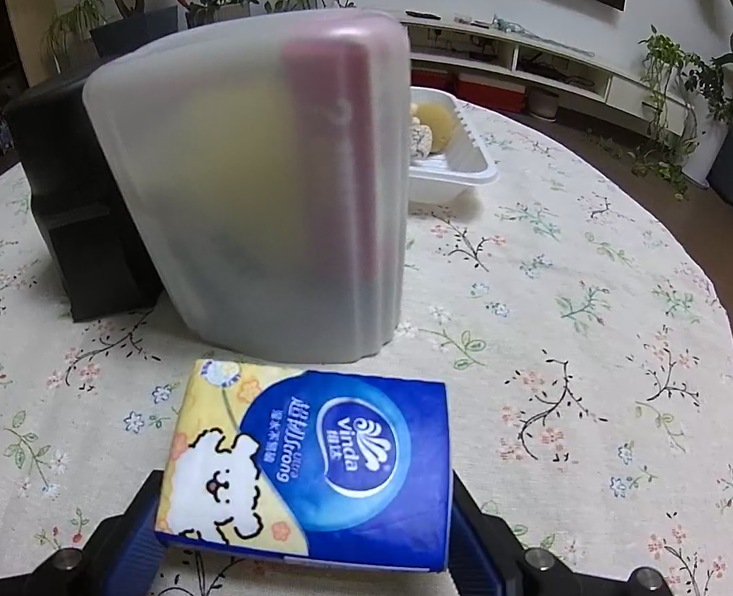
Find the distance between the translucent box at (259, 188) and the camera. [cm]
11.8 centimeters
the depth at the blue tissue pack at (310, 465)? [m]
0.091 meters
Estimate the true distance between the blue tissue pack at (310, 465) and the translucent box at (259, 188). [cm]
7.9 centimeters
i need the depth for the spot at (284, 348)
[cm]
16.1 centimeters
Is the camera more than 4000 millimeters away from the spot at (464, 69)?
no
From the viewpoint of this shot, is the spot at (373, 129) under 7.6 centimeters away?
no
